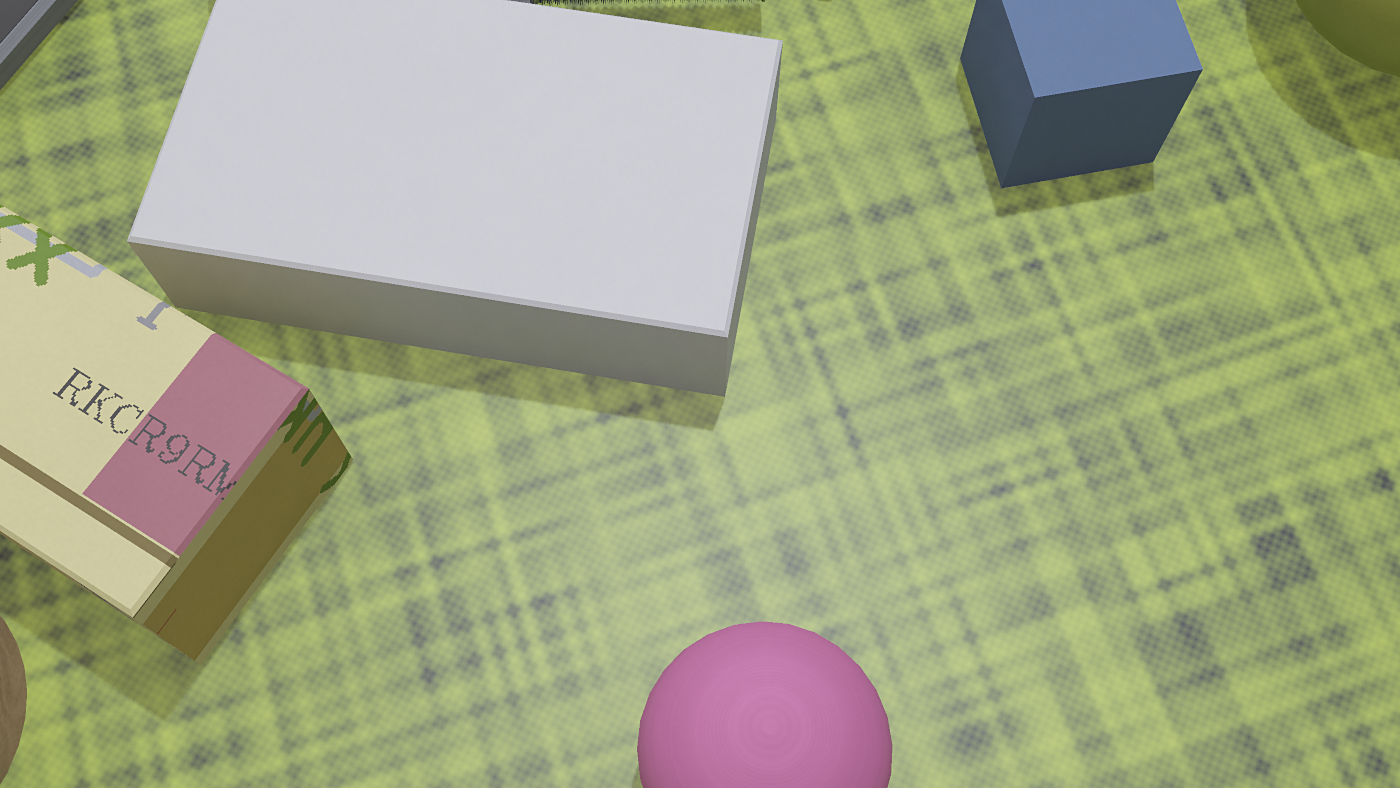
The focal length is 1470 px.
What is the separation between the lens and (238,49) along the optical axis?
28.0 centimetres

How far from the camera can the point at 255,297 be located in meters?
0.278

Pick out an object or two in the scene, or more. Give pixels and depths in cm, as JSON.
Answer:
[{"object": "box", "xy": [470, 181], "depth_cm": 26.9}]

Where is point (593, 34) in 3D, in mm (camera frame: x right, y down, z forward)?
(-20, -69, 282)

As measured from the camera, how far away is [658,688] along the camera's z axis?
233 mm

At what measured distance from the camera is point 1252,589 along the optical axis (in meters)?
0.269

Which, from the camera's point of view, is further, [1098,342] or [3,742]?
[1098,342]

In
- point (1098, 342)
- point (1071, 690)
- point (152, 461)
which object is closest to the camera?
point (152, 461)

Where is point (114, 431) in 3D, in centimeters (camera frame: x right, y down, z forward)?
(-9.6, 0.6, 24.2)

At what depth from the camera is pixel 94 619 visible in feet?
0.874

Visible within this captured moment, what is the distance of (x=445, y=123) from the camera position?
274mm

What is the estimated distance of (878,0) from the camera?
1.049 feet

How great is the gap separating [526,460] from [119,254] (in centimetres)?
9.4

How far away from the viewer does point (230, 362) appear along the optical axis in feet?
0.810

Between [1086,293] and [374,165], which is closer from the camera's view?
[374,165]

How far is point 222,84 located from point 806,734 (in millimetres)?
162

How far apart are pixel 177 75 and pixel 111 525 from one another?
4.64 inches

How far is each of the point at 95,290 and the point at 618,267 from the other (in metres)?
0.090
